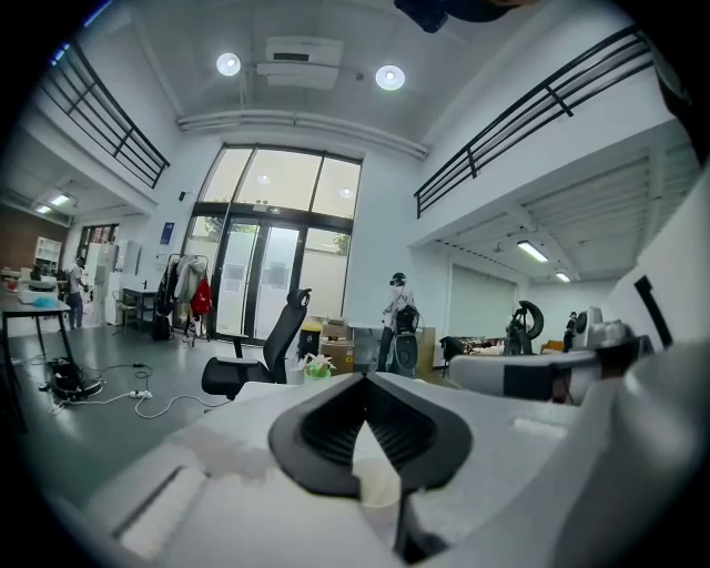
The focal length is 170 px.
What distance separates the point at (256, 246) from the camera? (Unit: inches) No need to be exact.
Maybe 110 in.

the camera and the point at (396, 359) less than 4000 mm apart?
Yes.

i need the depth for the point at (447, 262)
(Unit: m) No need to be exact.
That's 3.38 m.

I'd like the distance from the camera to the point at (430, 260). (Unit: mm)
Maybe 3290 mm.

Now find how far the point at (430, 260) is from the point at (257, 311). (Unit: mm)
3507 mm or so.

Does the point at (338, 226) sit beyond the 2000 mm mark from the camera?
Yes.

